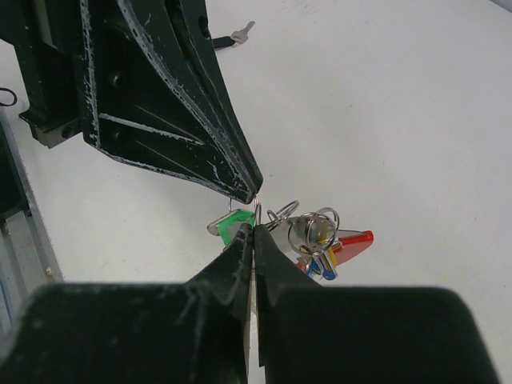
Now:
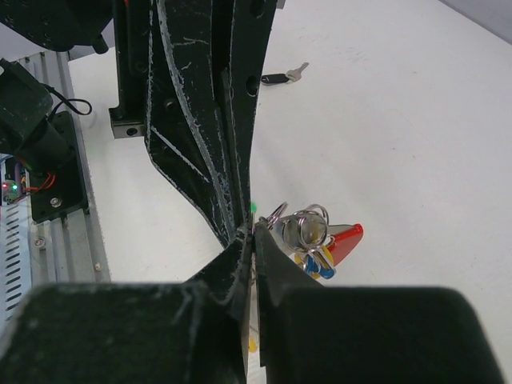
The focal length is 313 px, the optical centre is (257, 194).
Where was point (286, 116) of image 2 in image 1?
[235, 83]
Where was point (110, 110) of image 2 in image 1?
moved
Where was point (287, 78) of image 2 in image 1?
[233, 41]
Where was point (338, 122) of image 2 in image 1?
[291, 84]
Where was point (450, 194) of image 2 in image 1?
[409, 147]
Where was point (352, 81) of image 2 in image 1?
[302, 37]
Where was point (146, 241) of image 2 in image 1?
[99, 236]
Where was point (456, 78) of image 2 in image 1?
[408, 25]
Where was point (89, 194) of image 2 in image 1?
[28, 193]
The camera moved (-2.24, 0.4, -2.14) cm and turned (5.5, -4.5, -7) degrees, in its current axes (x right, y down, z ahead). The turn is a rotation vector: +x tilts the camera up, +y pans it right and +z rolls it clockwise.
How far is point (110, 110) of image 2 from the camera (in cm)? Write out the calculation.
In image 1: it moved, so can't triangulate
Estimated depth ≈ 17.7 cm
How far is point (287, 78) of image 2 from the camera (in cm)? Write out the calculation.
In image 1: (233, 41)
Lens distortion: small
Corrected for the turn = (233, 41) rotated by (-5.5, 4.5, 7) degrees = (274, 76)
Disparity in x = 274 - 287 = -13 px
Pixels from centre = 274 - 257 = 17 px
Depth = (focal length × move right - pixels from centre × move ahead) / disparity = (313 × (-2.24) - 17 × (-2.14)) / (-13) = (-701.12 - (-36.38)) / (-13) = -664.74 / (-13) = 51.1 cm
